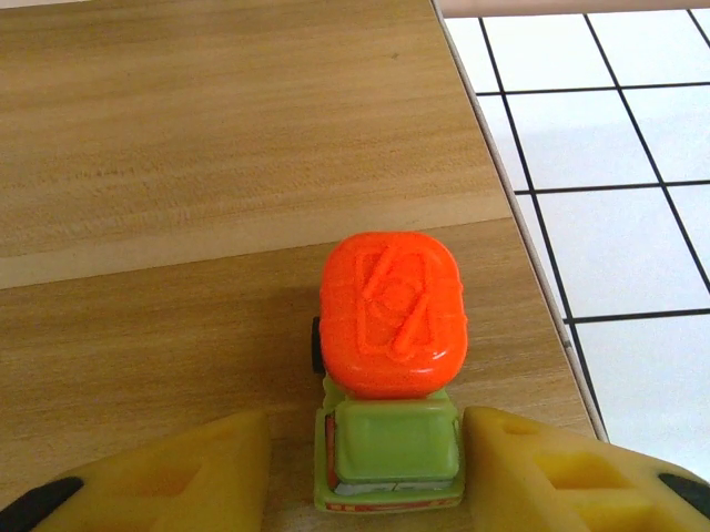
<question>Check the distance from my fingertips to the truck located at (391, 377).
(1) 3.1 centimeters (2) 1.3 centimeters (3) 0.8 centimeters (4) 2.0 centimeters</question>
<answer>1</answer>
